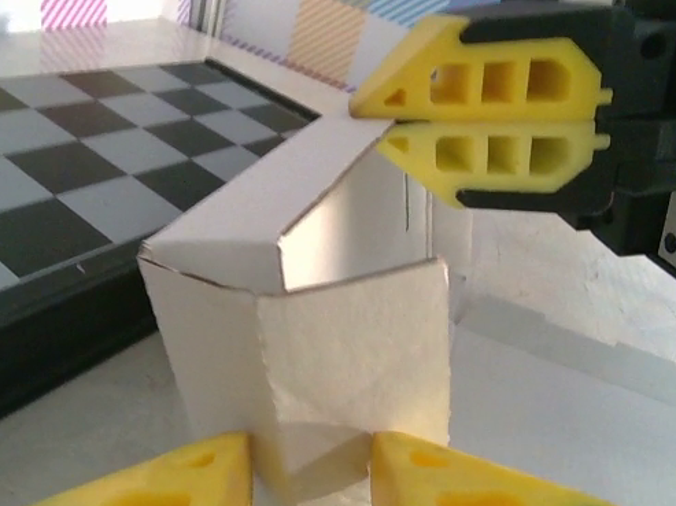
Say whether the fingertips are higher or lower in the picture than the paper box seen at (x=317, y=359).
In the picture, the fingertips appear lower than the paper box seen at (x=317, y=359).
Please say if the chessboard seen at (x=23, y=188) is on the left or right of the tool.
Left, as far as I can tell.
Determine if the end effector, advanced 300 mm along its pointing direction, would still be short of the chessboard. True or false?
False.
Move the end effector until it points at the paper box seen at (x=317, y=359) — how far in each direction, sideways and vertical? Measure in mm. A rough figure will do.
Go 1 mm right and 21 mm up.
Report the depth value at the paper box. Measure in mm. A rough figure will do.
It's 85 mm away.
